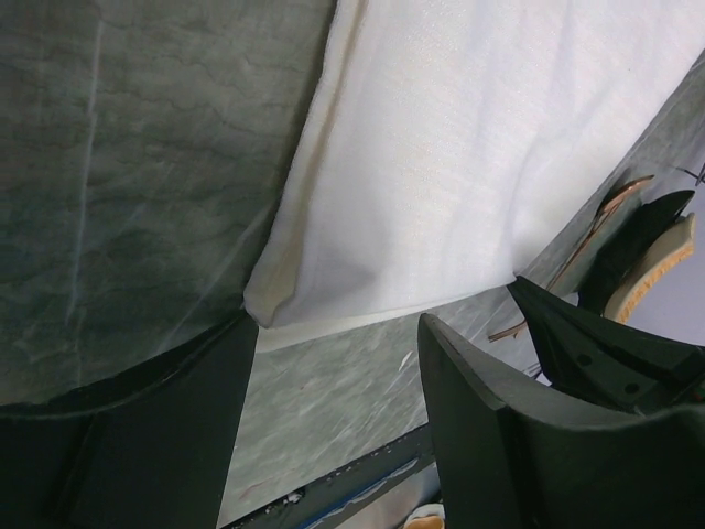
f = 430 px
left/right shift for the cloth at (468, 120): 2 inches to the right
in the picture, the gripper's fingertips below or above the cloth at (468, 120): below
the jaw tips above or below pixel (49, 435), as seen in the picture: above
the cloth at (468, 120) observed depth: 6 inches
